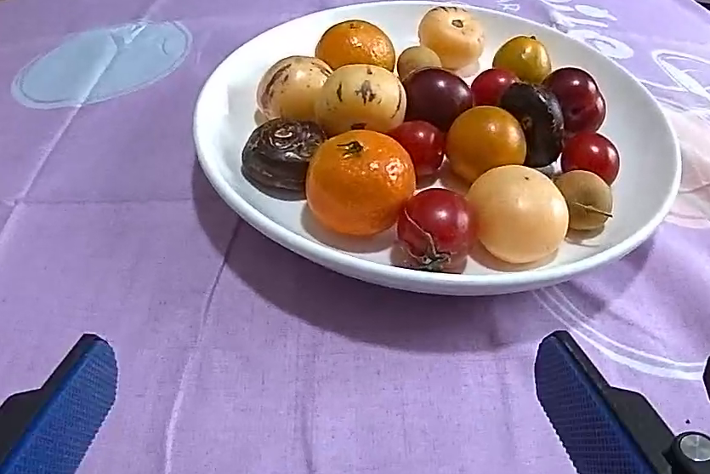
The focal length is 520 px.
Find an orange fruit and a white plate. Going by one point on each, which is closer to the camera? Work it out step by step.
Orange fruit: pixel (360, 176), depth ~ 20.4 cm
White plate: pixel (223, 119), depth ~ 26.9 cm
Depths: 20.4 < 26.9
Closer: orange fruit
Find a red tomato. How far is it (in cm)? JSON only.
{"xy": [587, 150], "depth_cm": 22.8}
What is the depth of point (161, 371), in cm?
18.6
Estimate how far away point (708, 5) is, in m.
1.246
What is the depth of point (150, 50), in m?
0.408
